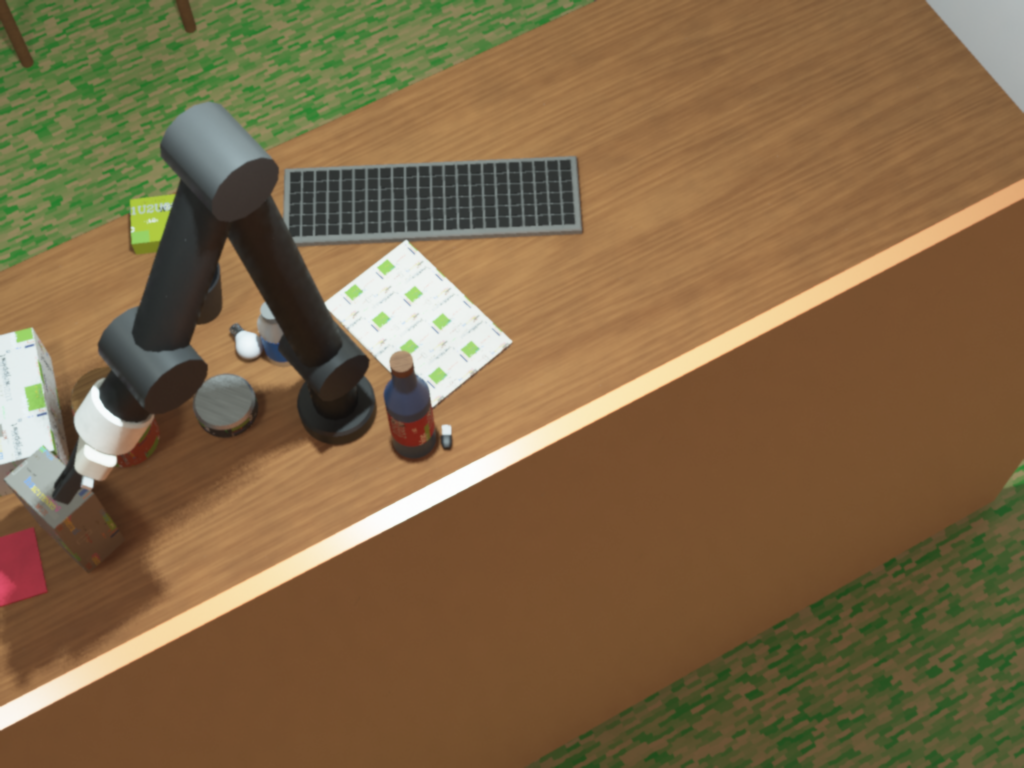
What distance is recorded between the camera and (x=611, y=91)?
2363 millimetres

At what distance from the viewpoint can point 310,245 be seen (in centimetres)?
224.4

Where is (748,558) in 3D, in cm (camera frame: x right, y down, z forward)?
(36.9, 27.2, 240.8)

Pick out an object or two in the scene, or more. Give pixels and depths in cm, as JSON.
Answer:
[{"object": "book", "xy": [418, 321], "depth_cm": 217.8}, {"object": "bulb", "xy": [246, 342], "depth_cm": 213.7}]

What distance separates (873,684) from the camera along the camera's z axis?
113.77 inches

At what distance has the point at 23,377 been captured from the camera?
6.743ft

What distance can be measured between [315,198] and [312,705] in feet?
2.518

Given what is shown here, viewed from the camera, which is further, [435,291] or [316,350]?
[435,291]

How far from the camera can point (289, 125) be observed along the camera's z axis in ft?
11.394

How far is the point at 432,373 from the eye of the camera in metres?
2.142

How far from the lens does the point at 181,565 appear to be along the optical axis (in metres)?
2.032

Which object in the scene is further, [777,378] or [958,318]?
[958,318]

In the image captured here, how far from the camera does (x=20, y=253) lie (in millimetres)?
3333

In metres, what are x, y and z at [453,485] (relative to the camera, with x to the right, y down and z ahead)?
(-0.059, 0.103, 1.562)

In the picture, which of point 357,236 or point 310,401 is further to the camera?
point 357,236

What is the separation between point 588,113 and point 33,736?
1268 millimetres

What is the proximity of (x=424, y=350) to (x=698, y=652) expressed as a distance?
94.6 cm

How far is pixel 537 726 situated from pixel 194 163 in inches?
55.69
